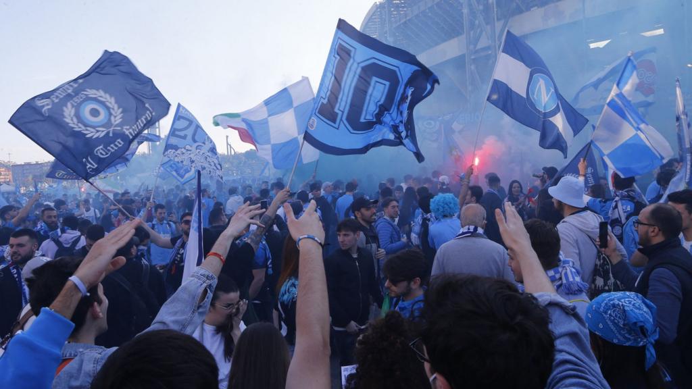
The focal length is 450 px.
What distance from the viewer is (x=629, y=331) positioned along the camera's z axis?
2.04m

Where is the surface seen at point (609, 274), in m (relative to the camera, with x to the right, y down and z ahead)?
(2.22, 0.67, 3.76)

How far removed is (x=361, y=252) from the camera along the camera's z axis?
4758mm

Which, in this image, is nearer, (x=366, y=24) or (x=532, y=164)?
(x=532, y=164)

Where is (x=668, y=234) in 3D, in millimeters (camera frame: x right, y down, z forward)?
(2464, 303, 3418)

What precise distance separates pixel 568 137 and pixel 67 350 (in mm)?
7030

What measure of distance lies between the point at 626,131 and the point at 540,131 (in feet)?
3.92

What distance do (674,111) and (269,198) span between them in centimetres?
1899

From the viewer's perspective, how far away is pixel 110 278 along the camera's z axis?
13.5 feet

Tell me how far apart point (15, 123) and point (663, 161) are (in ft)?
28.2

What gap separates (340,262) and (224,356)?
1.68 m

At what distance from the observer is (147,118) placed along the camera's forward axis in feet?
19.0

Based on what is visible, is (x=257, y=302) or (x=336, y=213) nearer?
(x=257, y=302)

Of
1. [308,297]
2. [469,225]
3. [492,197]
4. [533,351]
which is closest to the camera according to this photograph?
[533,351]

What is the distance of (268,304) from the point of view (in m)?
6.29

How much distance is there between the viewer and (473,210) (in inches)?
160

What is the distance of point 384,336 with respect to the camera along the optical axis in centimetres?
190

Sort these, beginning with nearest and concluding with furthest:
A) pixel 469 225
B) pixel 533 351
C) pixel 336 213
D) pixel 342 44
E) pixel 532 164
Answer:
pixel 533 351
pixel 469 225
pixel 342 44
pixel 336 213
pixel 532 164

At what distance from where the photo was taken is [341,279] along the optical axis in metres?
4.45

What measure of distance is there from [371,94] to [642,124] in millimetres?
4437

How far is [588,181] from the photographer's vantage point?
23.9ft

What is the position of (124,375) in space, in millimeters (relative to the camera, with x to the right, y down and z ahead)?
(-592, 483, 1194)

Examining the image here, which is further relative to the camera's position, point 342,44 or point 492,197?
point 492,197
